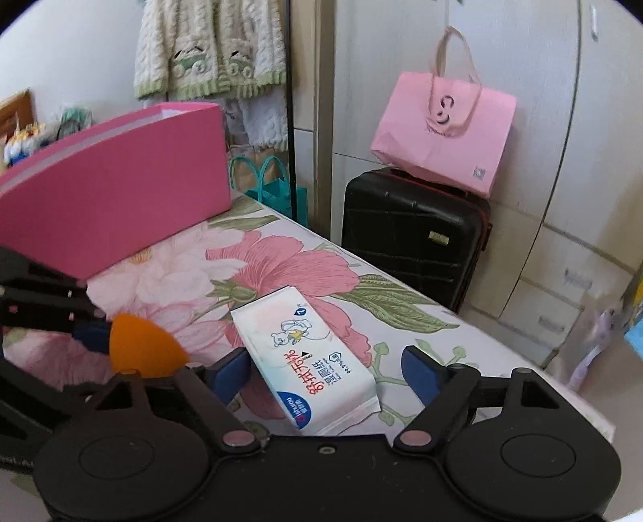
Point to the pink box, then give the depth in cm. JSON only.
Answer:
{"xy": [113, 205], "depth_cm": 19.6}

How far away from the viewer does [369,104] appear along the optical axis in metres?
0.777

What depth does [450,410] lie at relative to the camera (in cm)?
6.8

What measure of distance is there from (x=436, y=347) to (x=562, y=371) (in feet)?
2.909

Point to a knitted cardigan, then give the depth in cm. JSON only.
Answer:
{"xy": [209, 48], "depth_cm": 70.7}

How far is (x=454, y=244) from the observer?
616mm

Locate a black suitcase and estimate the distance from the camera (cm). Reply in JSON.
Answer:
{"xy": [414, 233], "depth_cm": 66.3}

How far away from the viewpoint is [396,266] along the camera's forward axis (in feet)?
2.443

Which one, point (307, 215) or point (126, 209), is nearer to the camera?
point (126, 209)

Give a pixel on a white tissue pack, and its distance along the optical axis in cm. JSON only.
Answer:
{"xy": [310, 366], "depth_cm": 13.3}

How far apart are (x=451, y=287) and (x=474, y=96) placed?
0.466m

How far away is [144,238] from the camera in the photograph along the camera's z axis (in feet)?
0.772

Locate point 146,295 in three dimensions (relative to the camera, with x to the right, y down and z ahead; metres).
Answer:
(-0.135, 0.008, 0.196)

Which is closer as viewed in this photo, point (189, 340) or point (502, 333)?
point (189, 340)

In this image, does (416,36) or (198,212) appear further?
(416,36)

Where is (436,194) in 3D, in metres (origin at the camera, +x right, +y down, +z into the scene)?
(0.256, -0.210, 0.641)

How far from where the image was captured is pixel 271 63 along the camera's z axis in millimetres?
839

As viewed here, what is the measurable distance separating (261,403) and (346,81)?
939mm

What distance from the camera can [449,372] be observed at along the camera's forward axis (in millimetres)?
96

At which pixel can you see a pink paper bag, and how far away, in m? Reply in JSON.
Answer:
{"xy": [446, 133], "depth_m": 0.581}

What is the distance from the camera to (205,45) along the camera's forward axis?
2.270 ft

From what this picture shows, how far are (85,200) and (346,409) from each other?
0.240 meters
